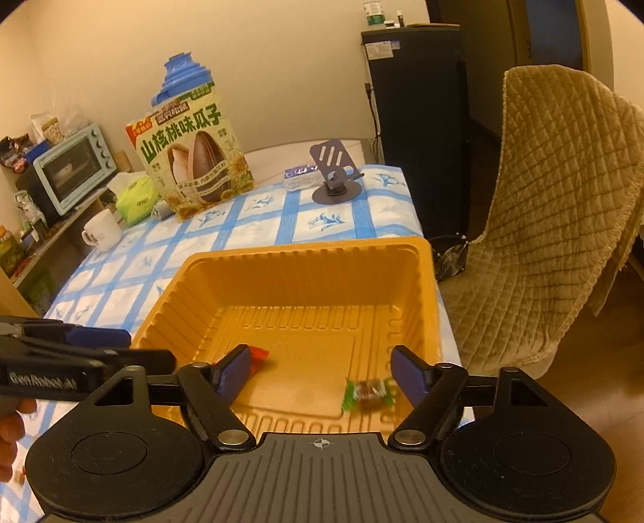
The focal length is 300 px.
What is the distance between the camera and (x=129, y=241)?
2.012 ft

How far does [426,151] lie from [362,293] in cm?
73.5

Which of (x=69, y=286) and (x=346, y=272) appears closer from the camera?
(x=346, y=272)

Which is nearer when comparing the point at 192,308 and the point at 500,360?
the point at 192,308

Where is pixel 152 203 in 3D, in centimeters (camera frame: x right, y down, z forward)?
(-44.4, -19.6, 68.6)

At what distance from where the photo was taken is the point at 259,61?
0.932 m

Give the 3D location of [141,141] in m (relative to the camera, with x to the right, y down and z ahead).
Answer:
(-0.345, -0.262, 0.459)

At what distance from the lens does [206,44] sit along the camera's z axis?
0.867 m

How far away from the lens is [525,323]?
0.578 meters

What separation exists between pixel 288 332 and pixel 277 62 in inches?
43.10

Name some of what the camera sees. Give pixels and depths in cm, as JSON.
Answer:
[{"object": "orange plastic tray", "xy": [306, 252], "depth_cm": 29.7}, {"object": "white mug", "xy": [101, 231], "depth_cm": 57.7}, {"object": "quilted chair", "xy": [543, 225], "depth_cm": 52.6}, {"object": "green-wrapped candy", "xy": [368, 392], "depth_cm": 22.3}]

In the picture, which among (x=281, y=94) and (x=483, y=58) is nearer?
(x=281, y=94)

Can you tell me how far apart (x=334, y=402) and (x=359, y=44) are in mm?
1172

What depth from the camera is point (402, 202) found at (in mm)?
467

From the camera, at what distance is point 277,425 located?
23.3 cm

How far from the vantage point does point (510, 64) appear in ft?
5.148

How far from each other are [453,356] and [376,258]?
115 millimetres

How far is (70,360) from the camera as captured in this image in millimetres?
101
